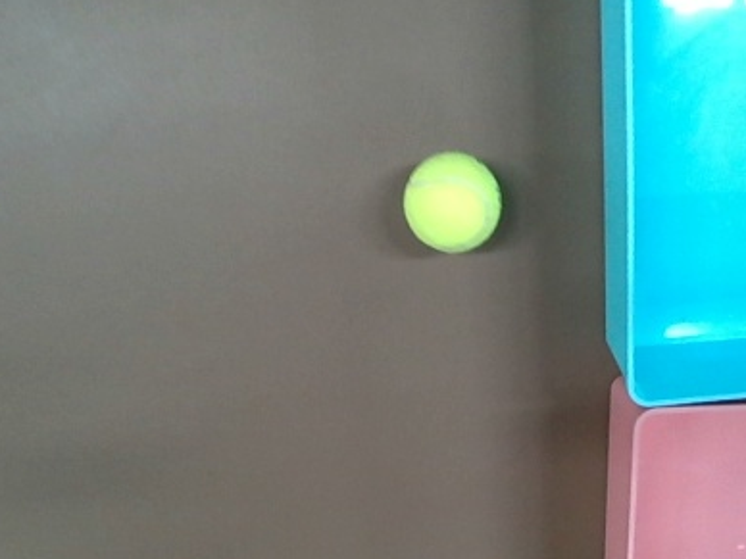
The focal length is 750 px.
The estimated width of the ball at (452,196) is 6.5 cm.
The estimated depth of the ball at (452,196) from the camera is 48.2 cm.
